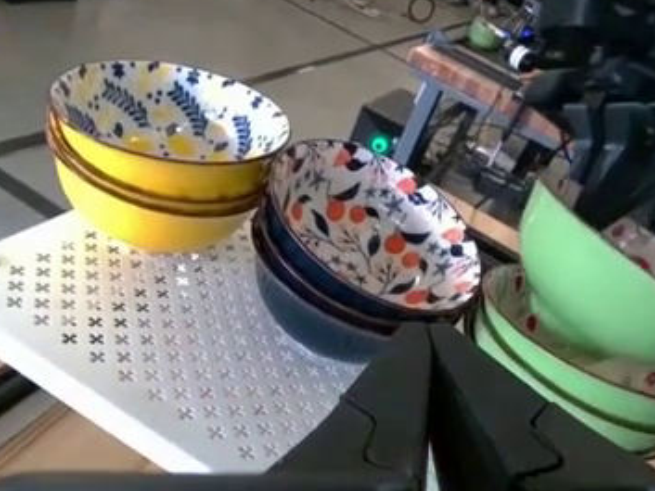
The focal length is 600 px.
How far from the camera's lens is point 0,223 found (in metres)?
1.933

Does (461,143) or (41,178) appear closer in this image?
(41,178)

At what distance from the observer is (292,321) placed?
0.294 meters

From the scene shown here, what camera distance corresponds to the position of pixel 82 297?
307mm

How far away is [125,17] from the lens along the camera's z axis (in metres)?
3.693

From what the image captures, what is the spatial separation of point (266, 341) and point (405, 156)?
65.90 inches

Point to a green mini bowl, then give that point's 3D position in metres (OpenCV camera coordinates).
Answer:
(618, 275), at (0.126, 0.013, 0.249)

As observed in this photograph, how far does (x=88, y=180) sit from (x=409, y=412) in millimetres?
267

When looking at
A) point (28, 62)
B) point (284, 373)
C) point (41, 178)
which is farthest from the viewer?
point (28, 62)

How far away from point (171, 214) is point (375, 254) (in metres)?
0.123

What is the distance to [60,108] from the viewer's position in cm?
31.0

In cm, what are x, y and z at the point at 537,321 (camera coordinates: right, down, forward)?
(10.6, 3.9, 29.6)

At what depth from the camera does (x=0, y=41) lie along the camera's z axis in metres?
2.925

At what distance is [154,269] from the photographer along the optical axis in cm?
34.5

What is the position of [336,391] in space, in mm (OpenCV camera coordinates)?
(5, 76, 313)

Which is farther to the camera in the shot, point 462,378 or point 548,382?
point 548,382

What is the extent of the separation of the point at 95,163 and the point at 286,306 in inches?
4.47

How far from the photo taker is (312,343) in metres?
0.297
